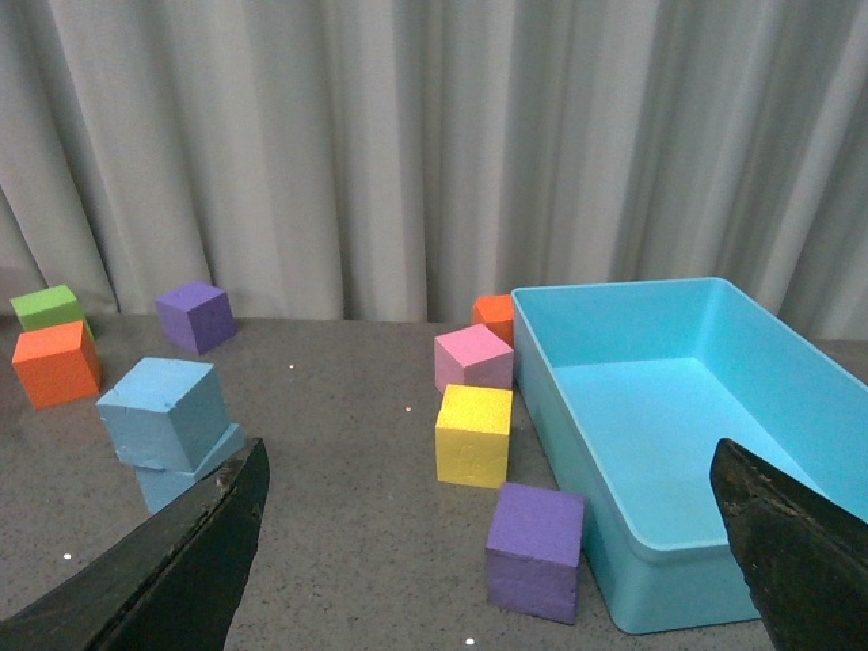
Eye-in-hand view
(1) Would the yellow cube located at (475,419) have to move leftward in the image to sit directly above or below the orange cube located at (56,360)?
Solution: Yes.
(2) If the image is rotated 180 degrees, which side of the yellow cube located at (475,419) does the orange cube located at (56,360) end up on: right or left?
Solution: Right.
